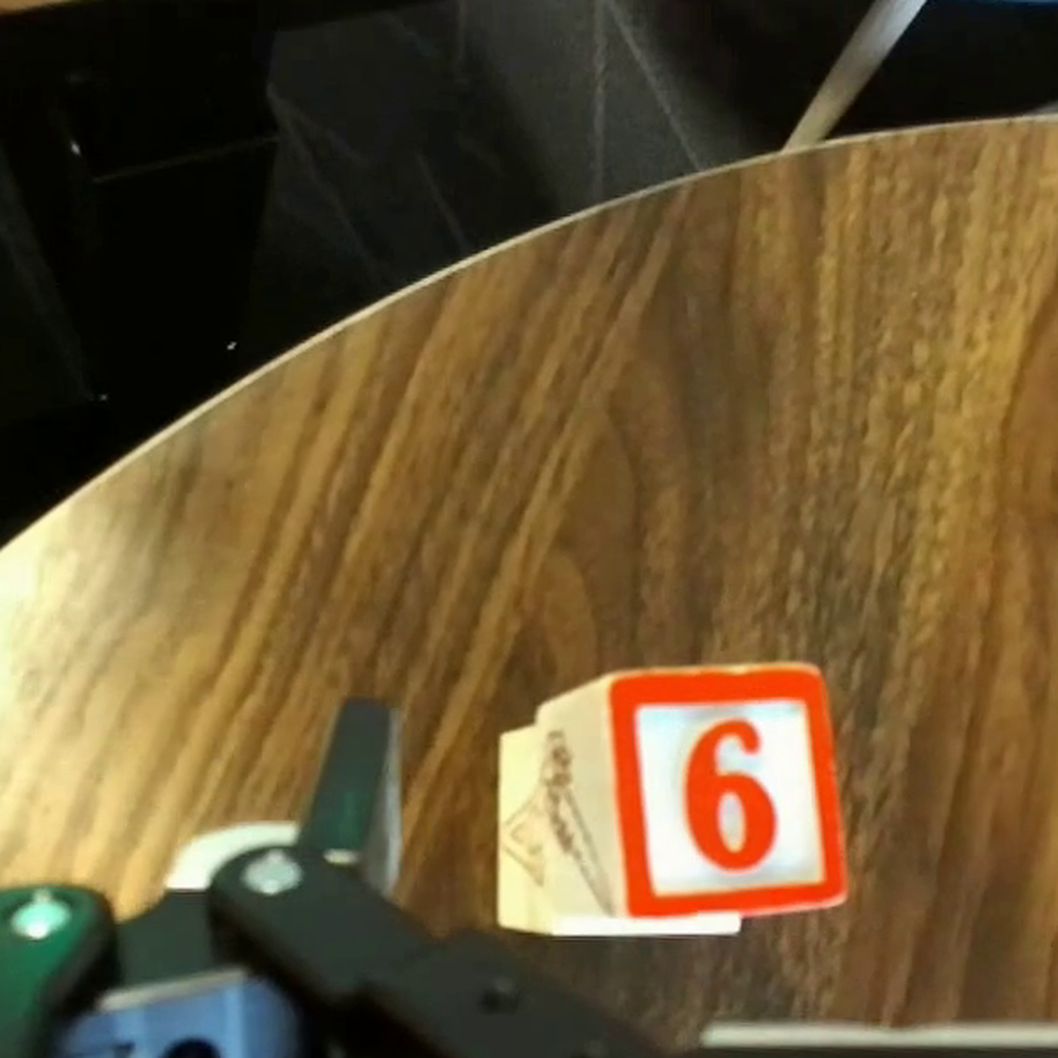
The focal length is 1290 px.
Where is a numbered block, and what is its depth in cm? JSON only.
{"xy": [671, 800], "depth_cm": 15.6}
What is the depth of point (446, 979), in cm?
9.3
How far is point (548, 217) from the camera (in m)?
1.36
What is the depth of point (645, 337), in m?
0.23
